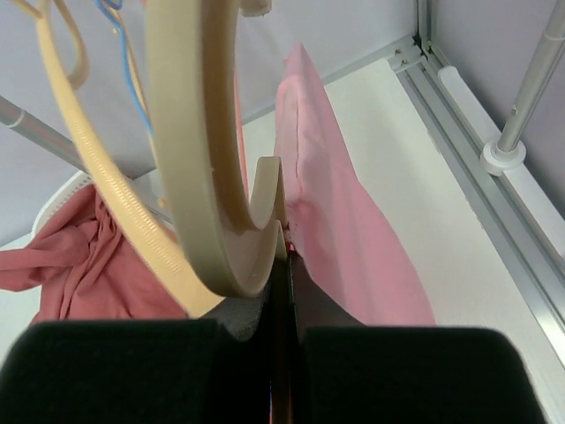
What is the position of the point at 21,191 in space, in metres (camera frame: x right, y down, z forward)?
(-0.566, -0.049, 0.728)

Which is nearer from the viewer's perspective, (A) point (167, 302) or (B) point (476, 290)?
(B) point (476, 290)

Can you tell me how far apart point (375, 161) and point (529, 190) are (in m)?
0.23

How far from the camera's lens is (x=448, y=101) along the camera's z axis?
589 millimetres

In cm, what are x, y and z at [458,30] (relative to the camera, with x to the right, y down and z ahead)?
(28.0, -29.9, 55.5)

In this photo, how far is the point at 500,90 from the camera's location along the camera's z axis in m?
0.51

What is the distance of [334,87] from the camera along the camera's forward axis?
0.67 metres

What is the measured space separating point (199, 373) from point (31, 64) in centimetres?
64.6

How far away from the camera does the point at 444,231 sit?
516 millimetres

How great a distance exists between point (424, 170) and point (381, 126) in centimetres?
11.1

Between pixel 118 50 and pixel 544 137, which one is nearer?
pixel 544 137

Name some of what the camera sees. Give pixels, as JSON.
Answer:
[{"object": "cream hanger", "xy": [199, 177]}]

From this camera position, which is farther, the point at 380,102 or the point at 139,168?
the point at 139,168

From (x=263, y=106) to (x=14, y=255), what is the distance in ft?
1.64

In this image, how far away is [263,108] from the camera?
0.72 metres

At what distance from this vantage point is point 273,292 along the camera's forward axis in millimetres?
102

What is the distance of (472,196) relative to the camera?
52.6 centimetres

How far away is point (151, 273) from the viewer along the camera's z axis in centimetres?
56.1
